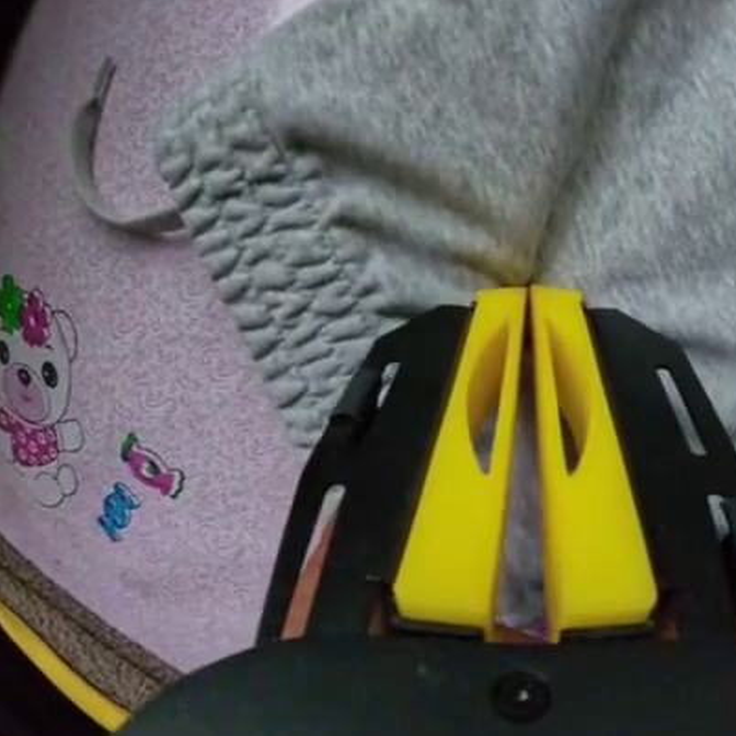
depth to the spot at pixel column 197, row 643 = 30 centimetres
Distance (the spot at pixel column 615, row 624, the spot at pixel column 140, row 624) = 34 centimetres
farther from lens, the spot at pixel column 133, row 667 or the spot at pixel column 172, row 50 = The spot at pixel column 133, row 667
the spot at pixel column 278, row 497 distance to camera = 24 centimetres
dist the spot at pixel column 133, row 667 to the spot at pixel column 172, row 50 = 35 centimetres
the spot at pixel column 615, row 624 or the spot at pixel column 159, row 554 in front = The spot at pixel column 615, row 624
